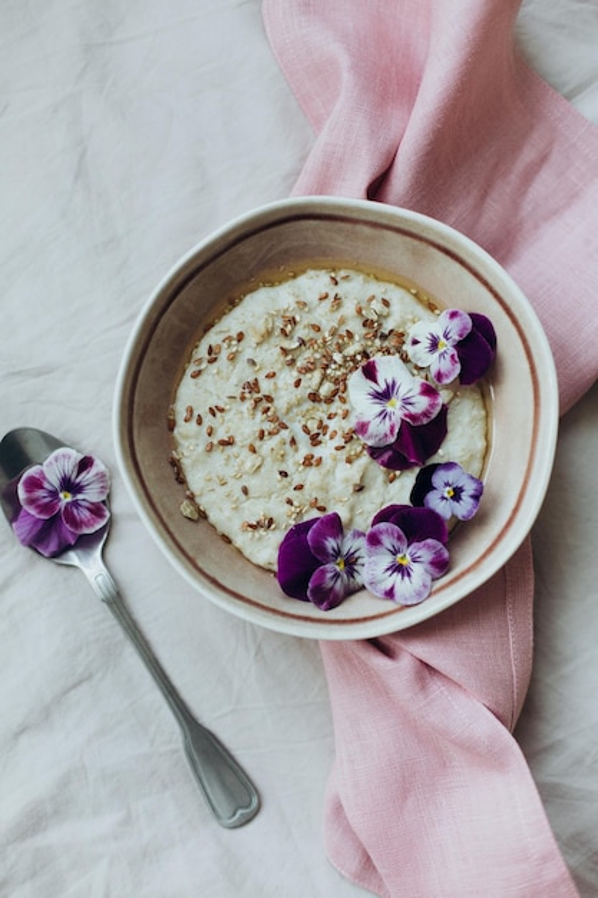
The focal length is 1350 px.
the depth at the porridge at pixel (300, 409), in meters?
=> Around 0.515m.
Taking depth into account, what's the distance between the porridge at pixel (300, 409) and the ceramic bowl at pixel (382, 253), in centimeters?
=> It's about 6.7cm.
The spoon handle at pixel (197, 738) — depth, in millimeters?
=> Roughly 531mm from the viewpoint.
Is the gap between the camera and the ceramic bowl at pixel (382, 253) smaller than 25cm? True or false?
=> False
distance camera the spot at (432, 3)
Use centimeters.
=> I'd estimate 52.7cm.
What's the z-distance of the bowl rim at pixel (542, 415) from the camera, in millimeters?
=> It's roughly 492mm from the lens.
